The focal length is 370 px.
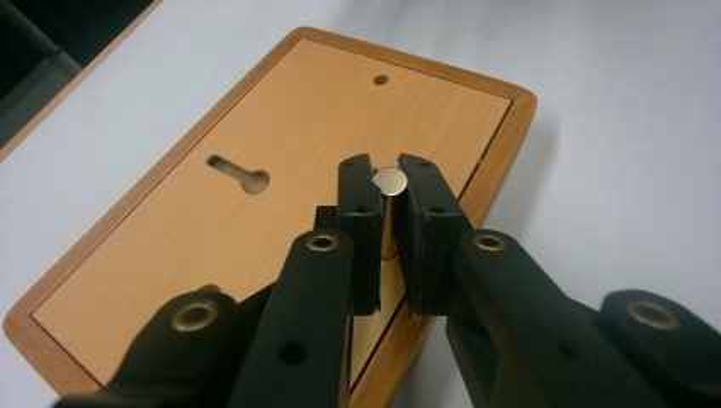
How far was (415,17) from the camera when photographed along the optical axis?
234 mm

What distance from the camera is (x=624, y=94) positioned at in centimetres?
14.9

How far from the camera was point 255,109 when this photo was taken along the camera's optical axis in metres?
0.159

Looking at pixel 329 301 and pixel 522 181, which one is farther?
pixel 522 181

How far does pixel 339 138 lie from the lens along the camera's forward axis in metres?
0.143

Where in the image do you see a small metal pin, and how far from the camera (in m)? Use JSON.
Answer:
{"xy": [390, 181], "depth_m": 0.097}

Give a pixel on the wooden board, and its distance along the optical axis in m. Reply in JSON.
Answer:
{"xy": [213, 221], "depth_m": 0.130}

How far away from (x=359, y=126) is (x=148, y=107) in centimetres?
22.0

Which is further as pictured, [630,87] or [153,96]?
[153,96]

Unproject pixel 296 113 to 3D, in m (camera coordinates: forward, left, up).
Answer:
(0.155, 0.026, 0.038)

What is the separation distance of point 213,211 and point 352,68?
0.086m

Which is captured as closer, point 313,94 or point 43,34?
point 313,94

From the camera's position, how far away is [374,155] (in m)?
0.135

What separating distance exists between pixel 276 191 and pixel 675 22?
0.188m

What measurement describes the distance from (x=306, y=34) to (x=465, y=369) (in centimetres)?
16.3

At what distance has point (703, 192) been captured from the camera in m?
0.117

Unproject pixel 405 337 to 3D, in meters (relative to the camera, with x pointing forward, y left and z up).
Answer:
(0.106, -0.013, -0.039)

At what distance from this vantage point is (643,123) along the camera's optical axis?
13.9cm

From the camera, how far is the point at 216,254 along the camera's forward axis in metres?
0.120
